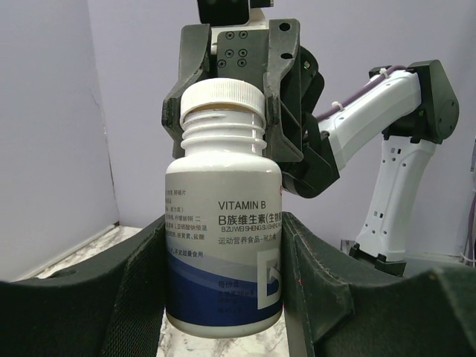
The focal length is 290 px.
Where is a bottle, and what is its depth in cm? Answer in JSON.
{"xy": [224, 189], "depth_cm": 10.4}
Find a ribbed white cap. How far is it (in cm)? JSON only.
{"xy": [216, 91], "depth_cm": 11.2}
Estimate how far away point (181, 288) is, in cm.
10.8
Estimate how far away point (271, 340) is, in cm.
49.3
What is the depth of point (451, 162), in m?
0.680
